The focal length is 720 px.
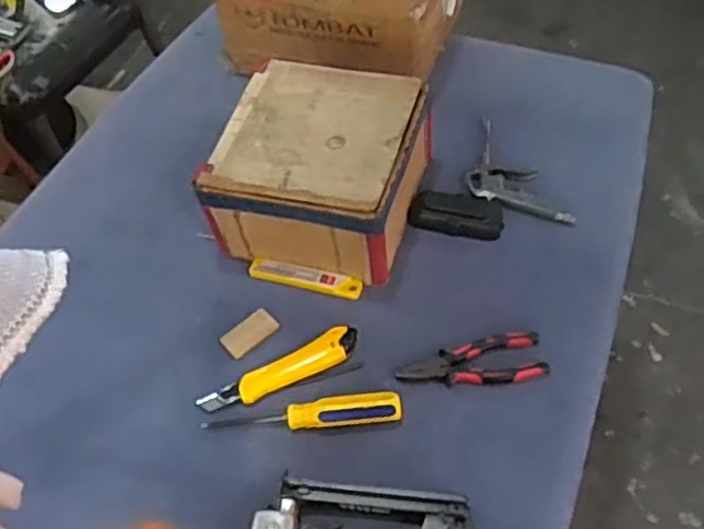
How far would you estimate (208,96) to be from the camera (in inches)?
43.73

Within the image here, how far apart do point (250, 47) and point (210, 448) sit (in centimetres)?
59.6

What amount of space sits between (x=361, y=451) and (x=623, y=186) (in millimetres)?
489

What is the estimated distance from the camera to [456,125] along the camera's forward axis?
3.177 ft

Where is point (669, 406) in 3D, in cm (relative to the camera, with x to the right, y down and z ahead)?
(67.9, 30.2, 153.4)

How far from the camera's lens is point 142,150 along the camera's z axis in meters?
1.05

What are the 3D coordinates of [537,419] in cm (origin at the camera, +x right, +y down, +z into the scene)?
(19.0, 15.8, 73.5)

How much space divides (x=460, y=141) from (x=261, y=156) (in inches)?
11.42

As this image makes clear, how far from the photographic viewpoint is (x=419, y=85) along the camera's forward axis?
0.86 meters

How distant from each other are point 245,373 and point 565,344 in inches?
13.62

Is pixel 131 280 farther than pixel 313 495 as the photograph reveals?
Yes

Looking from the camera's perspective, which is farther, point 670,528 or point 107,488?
point 670,528

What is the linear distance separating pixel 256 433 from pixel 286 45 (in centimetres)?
56.1

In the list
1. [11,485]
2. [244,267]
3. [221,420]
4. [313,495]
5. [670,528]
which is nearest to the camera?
[11,485]

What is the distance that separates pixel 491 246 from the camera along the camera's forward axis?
2.844 ft

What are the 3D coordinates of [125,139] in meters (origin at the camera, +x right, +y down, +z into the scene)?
(-0.340, -0.187, 1.076)

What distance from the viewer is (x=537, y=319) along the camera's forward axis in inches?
31.36

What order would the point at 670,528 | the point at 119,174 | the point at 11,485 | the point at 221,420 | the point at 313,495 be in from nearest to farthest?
the point at 11,485
the point at 313,495
the point at 221,420
the point at 119,174
the point at 670,528

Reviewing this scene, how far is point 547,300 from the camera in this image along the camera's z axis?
811 millimetres

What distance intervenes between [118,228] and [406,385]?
445mm

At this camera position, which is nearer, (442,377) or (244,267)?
(442,377)

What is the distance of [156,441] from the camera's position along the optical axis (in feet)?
2.47

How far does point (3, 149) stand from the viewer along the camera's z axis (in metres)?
1.59
